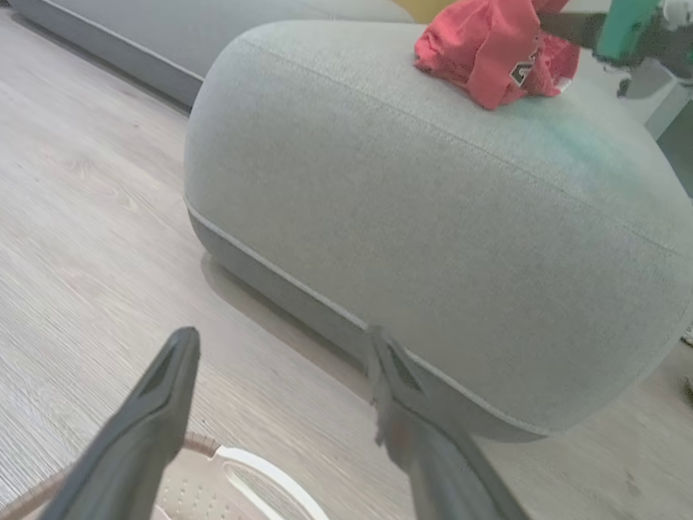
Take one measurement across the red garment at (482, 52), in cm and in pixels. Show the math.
Physical size ≈ 18.2 cm
Edges: (415, 52), (579, 52)
Apparent size = 579 − 415 = 164 px
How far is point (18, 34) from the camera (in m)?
1.213
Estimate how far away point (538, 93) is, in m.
0.448
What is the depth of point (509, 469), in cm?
56.3
